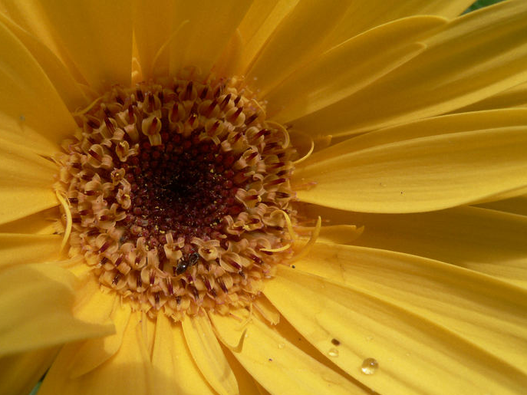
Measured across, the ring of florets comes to 1.0 inches.
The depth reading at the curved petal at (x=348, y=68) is 2.9 inches.
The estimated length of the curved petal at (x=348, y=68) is 0.7 inches.
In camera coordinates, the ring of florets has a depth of 3.3 inches.
